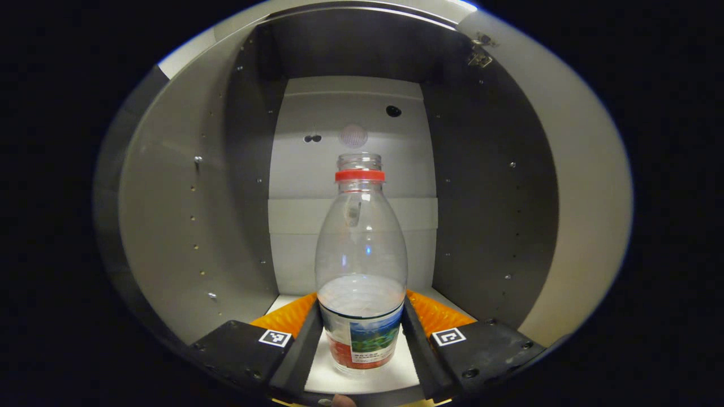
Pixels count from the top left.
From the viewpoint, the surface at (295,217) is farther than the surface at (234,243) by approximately 12.3 cm.
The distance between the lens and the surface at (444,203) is 32.2 cm.
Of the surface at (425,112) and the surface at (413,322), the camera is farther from the surface at (425,112).
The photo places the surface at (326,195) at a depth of 32.1 cm.
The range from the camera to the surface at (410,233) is 34.2 cm.
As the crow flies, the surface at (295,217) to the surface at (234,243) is 13.5 cm.
